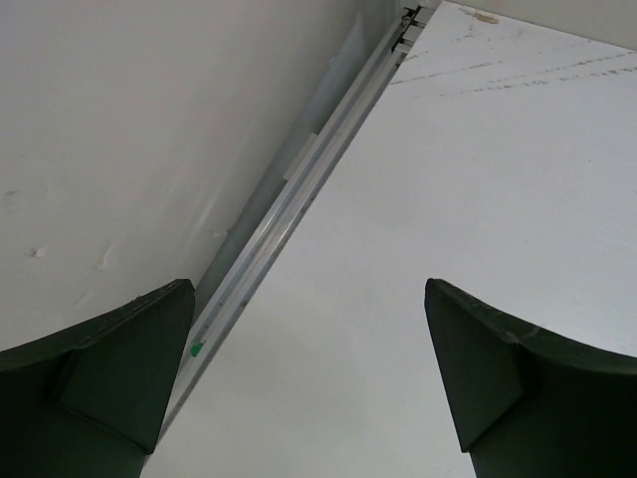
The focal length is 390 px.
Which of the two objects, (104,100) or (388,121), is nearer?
(104,100)

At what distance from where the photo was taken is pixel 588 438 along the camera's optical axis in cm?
6.1

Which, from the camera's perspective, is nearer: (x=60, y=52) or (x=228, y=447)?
(x=60, y=52)

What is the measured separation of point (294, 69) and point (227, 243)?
0.217 m

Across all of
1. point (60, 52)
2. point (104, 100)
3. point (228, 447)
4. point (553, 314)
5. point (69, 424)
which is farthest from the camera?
point (228, 447)

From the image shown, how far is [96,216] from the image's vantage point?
299mm

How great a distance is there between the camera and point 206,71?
12.82 inches

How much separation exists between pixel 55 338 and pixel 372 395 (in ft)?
0.999

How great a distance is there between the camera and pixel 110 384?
0.094m

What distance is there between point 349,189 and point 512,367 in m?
0.344

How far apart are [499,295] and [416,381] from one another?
0.355 ft

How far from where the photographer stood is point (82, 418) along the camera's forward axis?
8.3 centimetres

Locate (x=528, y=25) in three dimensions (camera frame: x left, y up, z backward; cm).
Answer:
(-22.9, 24.3, -42.6)

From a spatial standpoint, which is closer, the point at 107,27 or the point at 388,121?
the point at 107,27

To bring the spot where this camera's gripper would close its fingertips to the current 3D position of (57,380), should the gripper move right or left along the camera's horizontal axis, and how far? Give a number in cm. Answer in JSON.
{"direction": "left", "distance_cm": 4.6}

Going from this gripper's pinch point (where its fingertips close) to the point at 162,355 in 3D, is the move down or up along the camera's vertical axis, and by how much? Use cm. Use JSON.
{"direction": "down", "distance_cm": 1.9}

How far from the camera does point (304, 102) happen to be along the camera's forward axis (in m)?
0.486

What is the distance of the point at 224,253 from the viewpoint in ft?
1.570

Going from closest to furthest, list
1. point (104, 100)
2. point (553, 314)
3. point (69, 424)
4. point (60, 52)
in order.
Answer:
point (69, 424) → point (60, 52) → point (104, 100) → point (553, 314)

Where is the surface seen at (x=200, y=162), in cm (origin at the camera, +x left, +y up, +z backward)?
(11.6, 7.9, -37.4)

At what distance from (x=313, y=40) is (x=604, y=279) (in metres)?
0.379

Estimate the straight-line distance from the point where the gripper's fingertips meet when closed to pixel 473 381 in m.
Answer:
0.068

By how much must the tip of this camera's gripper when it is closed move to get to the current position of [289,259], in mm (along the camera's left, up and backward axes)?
(28, 1, -258)

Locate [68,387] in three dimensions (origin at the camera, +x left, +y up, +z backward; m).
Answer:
(0.052, -0.029, -0.078)

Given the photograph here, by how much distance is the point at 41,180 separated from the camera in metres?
0.250

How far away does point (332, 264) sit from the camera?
1.298 feet

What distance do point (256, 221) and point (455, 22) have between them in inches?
13.09
